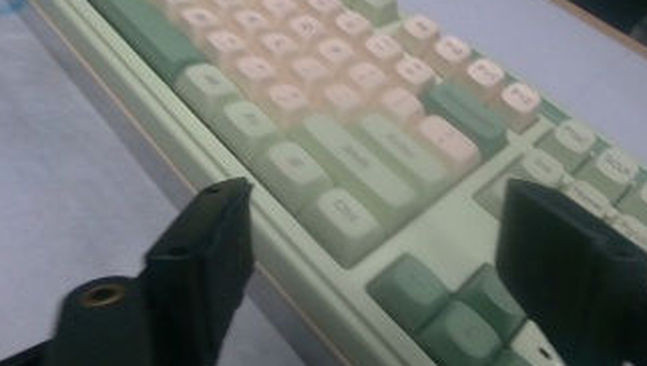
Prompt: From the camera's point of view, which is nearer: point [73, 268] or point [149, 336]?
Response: Point [149, 336].

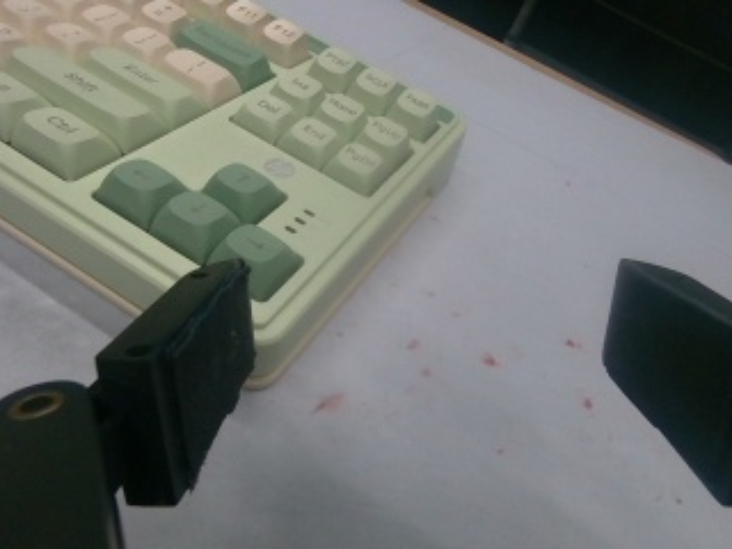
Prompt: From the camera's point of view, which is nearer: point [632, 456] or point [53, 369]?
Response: Point [53, 369].

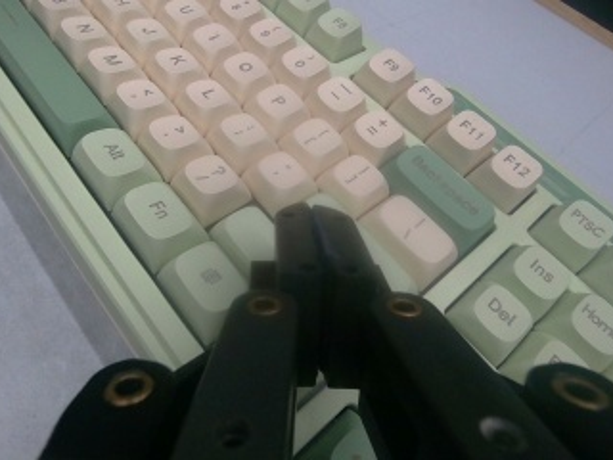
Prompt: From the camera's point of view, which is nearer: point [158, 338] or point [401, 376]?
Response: Point [401, 376].

